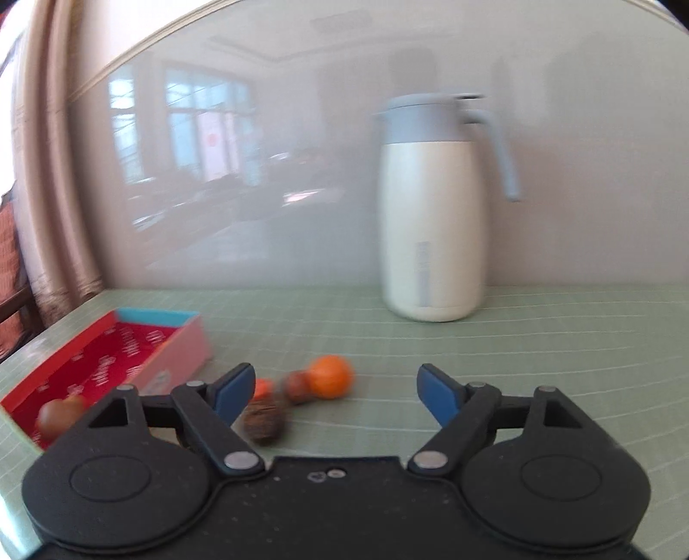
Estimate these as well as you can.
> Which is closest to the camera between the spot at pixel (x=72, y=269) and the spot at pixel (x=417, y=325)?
The spot at pixel (x=417, y=325)
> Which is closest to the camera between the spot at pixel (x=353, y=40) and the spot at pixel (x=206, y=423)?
The spot at pixel (x=206, y=423)
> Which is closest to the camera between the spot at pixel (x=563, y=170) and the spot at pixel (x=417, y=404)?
The spot at pixel (x=417, y=404)
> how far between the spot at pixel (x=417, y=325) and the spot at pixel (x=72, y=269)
Around 826 mm
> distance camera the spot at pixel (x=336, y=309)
Around 447 mm
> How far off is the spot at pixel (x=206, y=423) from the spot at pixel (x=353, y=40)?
Around 506 mm
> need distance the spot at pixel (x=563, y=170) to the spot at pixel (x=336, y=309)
Around 403 mm
